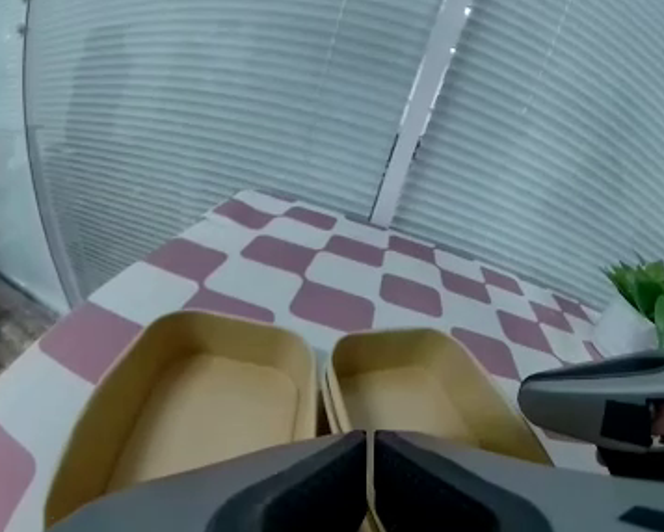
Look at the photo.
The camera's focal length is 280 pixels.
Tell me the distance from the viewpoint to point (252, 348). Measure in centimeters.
The camera is 19.4cm from point (252, 348).
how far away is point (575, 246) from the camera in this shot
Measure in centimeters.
Looks like 45.4cm.
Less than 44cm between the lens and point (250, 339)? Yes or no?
yes
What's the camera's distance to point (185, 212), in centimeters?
61.9cm from the camera.
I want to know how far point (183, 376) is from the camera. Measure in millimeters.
Approximately 177mm.
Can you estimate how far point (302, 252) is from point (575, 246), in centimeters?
Looks like 54.4cm.
